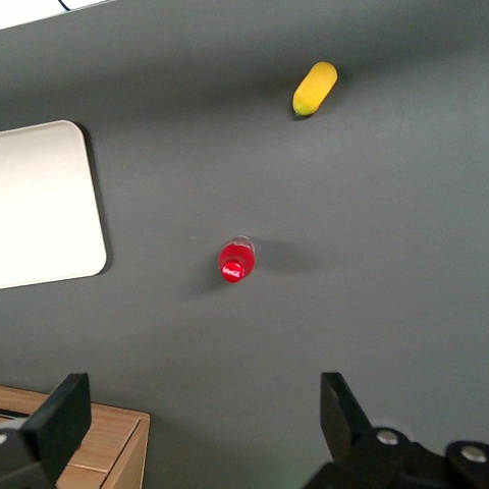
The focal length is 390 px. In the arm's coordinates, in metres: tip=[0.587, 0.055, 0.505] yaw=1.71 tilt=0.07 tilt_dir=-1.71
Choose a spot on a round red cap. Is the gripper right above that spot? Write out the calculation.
Round red cap: at (233, 270)
Going straight down, the gripper lands at: (239, 255)
Gap right in the picture ≈ -0.005 m
Gap up in the picture ≈ -0.012 m
Picture right, in the arm's axes = (cos(yaw), sin(yaw)) = (cos(1.71), sin(1.71)) = (-0.139, 0.990)
Picture up, in the arm's axes = (-sin(yaw), cos(yaw)) = (-0.990, -0.139)
Move = gap right * picture right + gap up * picture up = -0.005 * (-0.139, 0.990) + (-0.012) * (-0.990, -0.139) = (0.013, -0.003) m
Goal = tip + move = (0.587, 0.055) + (0.013, -0.003) = (0.600, 0.052) m
Distance to move = sqrt(0.013^2 + (-0.003)^2) = 0.013 m
Lined up (within 0.02 m)? 0.013 < 0.02, so yes
